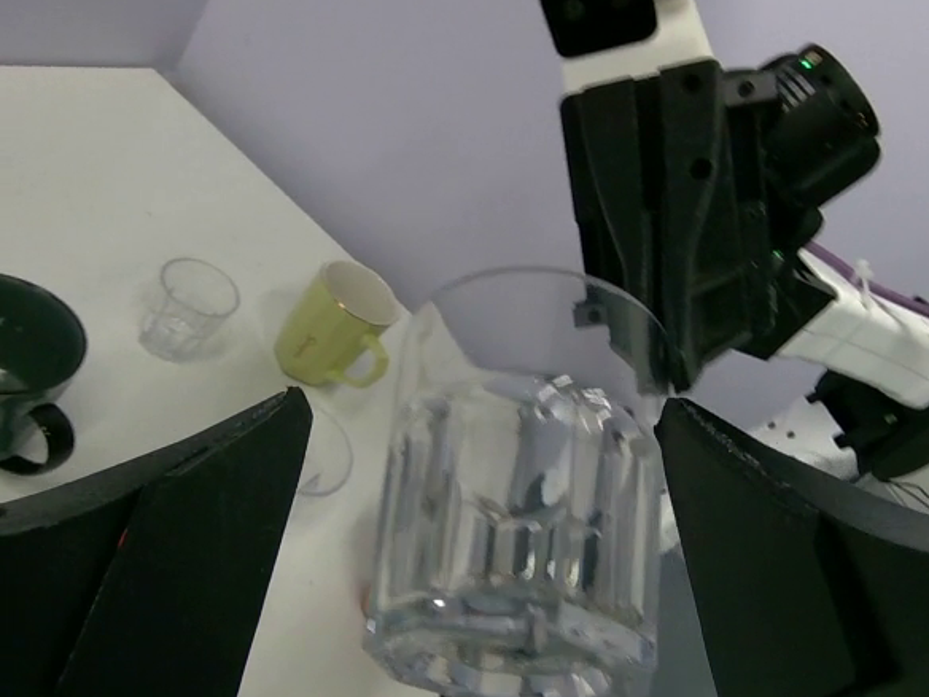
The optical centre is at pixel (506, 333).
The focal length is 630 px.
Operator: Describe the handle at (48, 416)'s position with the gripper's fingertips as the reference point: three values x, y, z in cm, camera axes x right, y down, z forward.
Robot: (-25.5, 2.9, 20.2)
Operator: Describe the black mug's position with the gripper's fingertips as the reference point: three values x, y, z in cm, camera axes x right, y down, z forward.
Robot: (-29.0, -1.1, 24.5)
